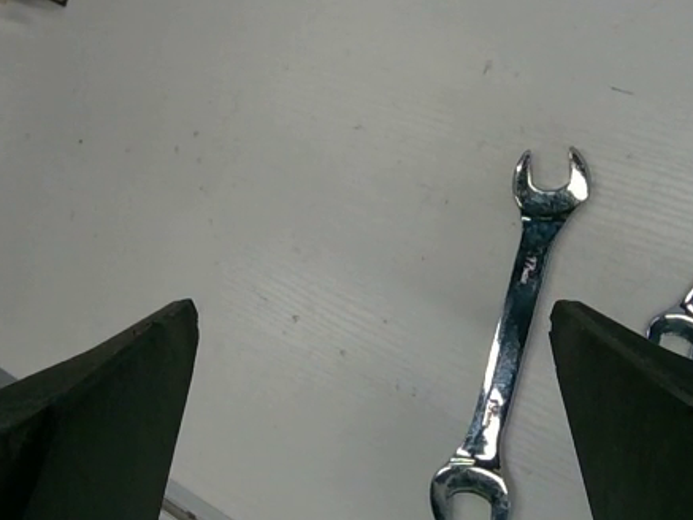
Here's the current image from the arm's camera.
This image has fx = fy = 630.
[INFO] point (64, 48) depth (m): 0.40
[INFO] point (176, 132) depth (m): 0.36
[INFO] point (151, 322) depth (m): 0.13
[INFO] point (290, 335) depth (m): 0.33
